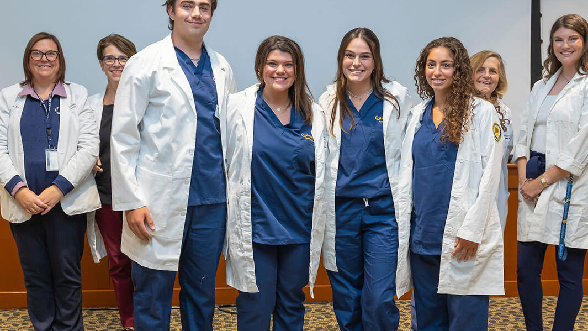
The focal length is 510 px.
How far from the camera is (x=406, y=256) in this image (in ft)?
7.18

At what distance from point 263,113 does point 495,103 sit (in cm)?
126

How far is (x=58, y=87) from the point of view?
8.77 feet

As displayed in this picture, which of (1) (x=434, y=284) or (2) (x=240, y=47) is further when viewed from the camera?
(2) (x=240, y=47)

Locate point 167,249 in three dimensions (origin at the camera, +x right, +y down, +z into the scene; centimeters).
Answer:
(-53, 35, 216)

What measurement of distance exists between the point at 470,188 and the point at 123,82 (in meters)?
1.50

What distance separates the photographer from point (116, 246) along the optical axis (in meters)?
2.82

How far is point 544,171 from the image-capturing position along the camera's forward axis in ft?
8.21

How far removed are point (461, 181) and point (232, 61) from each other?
1.94m

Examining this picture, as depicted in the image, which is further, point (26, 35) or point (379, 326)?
point (26, 35)

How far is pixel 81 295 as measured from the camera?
2674 mm

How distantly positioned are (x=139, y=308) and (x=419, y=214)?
4.13 feet

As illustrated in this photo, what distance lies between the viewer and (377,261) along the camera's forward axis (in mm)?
2197

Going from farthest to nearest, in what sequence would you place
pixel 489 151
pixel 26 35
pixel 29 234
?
pixel 26 35 → pixel 29 234 → pixel 489 151

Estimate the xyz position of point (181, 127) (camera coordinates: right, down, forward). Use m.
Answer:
(-0.47, -0.16, 2.15)

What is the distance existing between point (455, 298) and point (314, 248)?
617mm

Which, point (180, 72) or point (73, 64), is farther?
point (73, 64)

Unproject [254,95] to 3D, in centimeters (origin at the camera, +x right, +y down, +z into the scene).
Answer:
(-17, -30, 226)

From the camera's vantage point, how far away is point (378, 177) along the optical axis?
2.21m

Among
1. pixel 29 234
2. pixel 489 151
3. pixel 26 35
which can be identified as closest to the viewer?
pixel 489 151

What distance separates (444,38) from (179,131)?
1188mm

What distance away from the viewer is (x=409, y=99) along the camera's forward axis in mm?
2347

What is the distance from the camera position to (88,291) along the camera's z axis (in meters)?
3.41
